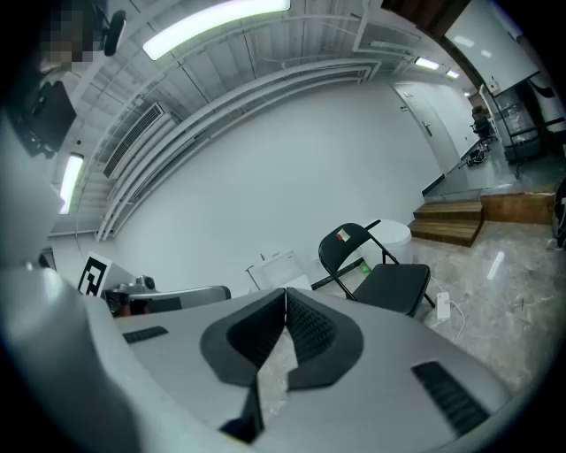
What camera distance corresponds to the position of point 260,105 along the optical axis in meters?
1.50

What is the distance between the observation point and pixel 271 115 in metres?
1.64

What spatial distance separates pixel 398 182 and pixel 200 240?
3.05 meters

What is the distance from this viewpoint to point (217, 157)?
66.54 inches

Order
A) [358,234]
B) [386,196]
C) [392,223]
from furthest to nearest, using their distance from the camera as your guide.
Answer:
[386,196] > [392,223] > [358,234]

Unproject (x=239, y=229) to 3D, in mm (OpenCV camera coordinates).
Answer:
(-578, 87, 1700)

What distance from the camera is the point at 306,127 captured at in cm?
163.3

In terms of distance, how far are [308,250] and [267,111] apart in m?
2.10

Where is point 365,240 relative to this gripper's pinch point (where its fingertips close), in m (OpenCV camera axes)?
(0.591, 0.070, 0.751)

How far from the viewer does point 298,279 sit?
4.265 feet

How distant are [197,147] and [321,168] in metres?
1.78

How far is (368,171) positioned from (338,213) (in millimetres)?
772

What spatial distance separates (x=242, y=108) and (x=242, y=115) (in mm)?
153

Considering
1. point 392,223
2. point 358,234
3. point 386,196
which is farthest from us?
point 386,196

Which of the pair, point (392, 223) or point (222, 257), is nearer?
point (392, 223)

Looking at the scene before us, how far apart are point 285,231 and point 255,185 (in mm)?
712

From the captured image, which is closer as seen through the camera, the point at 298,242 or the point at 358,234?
the point at 358,234

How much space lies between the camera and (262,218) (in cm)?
168.8

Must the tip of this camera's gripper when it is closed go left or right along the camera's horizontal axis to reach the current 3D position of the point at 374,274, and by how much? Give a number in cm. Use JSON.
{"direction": "right", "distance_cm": 64.0}

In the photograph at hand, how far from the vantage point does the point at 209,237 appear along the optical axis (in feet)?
5.65

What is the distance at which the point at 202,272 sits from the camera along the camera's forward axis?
174.2cm

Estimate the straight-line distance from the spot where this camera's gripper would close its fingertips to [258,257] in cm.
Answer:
166.9

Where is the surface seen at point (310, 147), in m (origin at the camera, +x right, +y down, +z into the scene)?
(0.370, -1.019, 1.642)

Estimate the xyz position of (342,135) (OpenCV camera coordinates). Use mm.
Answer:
(845, -1243, 1619)

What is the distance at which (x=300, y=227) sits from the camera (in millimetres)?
1678

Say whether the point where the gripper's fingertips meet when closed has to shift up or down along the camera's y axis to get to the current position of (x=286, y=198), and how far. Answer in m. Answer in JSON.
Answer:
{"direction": "up", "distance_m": 0.362}
